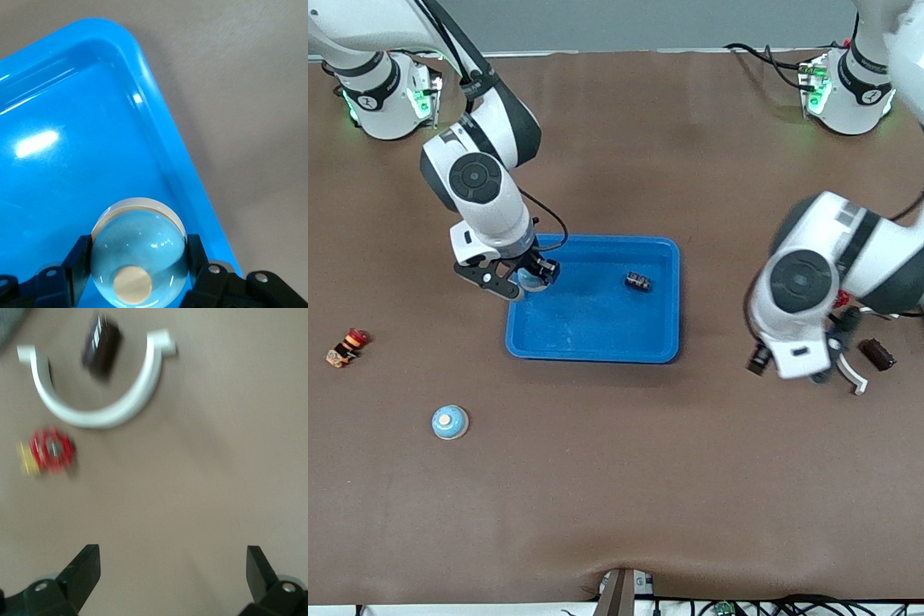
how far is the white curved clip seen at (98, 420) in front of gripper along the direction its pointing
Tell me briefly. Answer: 0.131 m in the pointing direction.
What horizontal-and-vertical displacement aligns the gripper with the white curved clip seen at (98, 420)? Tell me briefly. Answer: 0.094 m to the left and 0.103 m up.
